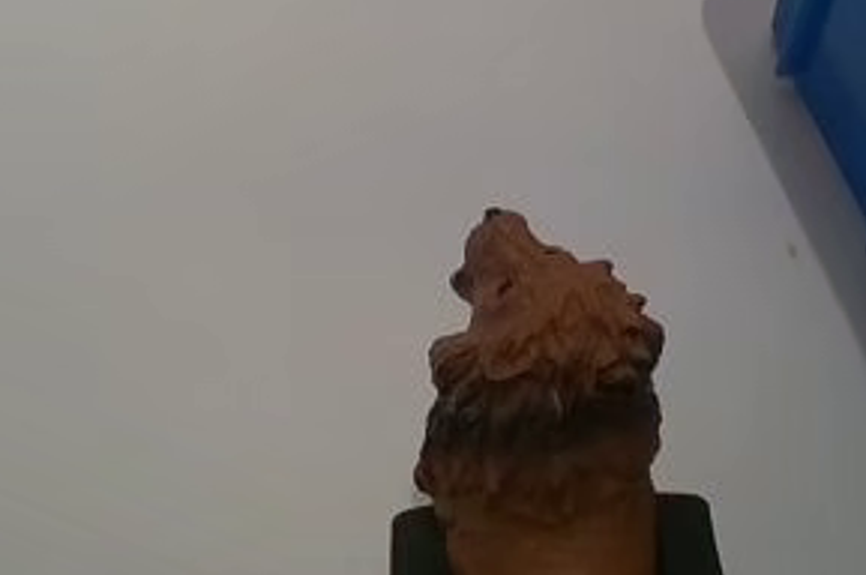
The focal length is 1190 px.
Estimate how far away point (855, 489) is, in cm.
20.1
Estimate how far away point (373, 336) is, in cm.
21.5
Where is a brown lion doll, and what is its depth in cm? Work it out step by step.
Location: (537, 444)
Edges: (436, 502), (654, 499)
Size in pixels = sqrt((654 - 436)**2 + (502 - 499)**2) = 218 px
Physical size ~ 2.9 cm
Depth = focal length * physical size / size in pixels = 1190 * 2.9 / 218 = 15.8 cm
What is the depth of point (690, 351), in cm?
21.5
